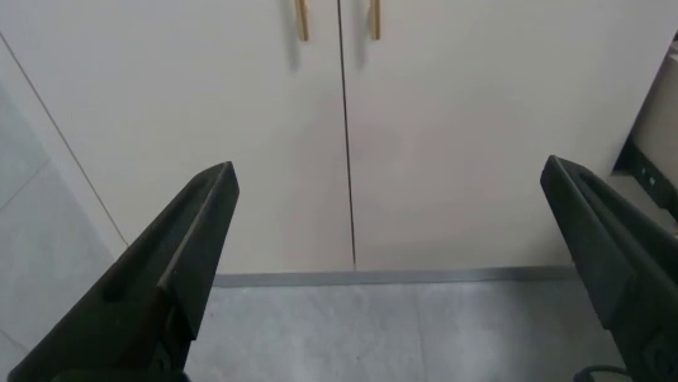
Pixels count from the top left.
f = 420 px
Question: Along the viewing direction, how far away is the grey floor at (363, 326)? (Unit: inches)
Answer: 30.9 in

Question: the surface at (409, 363) or the pale cabinet doors at (336, 109) nearer to camera
Answer: The pale cabinet doors at (336, 109)

Question: From the surface at (103, 66), how far is the grey floor at (363, 326)? (Unit: inches)
Answer: 23.3 in

Question: What distance separates the surface at (249, 45) from the camera? (Unit: inches)
Answer: 18.8 in

